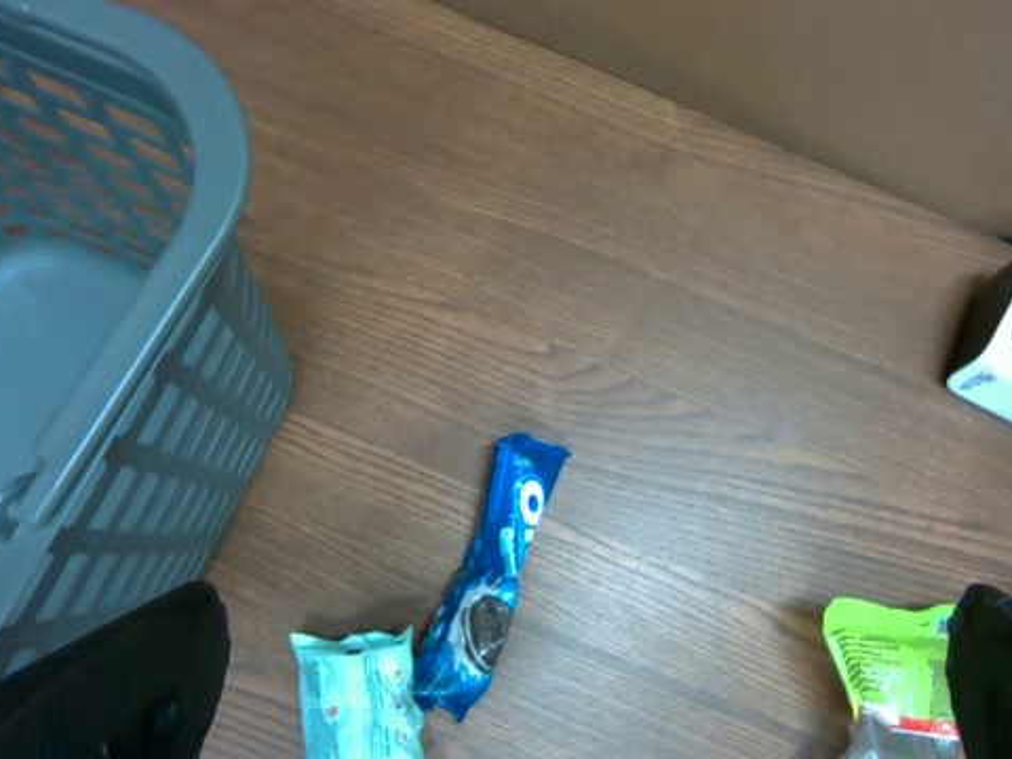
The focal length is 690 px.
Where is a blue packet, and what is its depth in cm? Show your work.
Location: (464, 635)
Endpoints: (441, 704), (536, 441)
Span in pixels = √((536 - 441)² + (704 - 441)²) = 280 px
Actual span ≈ 17.9 cm
Distance from the camera = focal length · actual span / span in pixels = 690 · 17.9 / 280 = 44.1 cm
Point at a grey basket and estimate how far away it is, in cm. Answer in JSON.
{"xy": [95, 361], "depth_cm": 22.1}
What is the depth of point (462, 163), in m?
0.563
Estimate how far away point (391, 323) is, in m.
0.519
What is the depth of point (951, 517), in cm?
53.3
